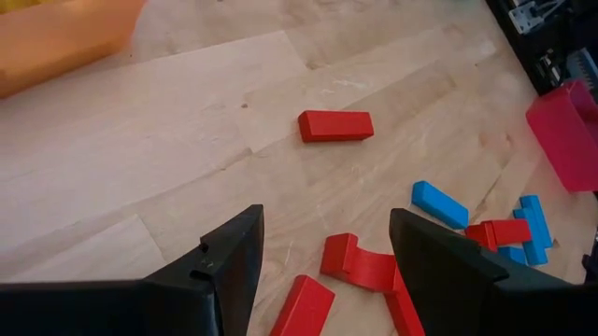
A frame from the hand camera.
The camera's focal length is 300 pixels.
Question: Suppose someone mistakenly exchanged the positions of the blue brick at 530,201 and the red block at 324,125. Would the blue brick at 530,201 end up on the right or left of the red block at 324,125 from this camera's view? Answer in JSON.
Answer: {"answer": "left"}

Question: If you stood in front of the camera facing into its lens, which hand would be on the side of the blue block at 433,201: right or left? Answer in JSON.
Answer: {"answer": "left"}

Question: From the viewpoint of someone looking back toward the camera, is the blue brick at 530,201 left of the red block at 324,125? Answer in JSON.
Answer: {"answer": "yes"}

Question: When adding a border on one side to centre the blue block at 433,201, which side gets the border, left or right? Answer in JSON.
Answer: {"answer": "right"}

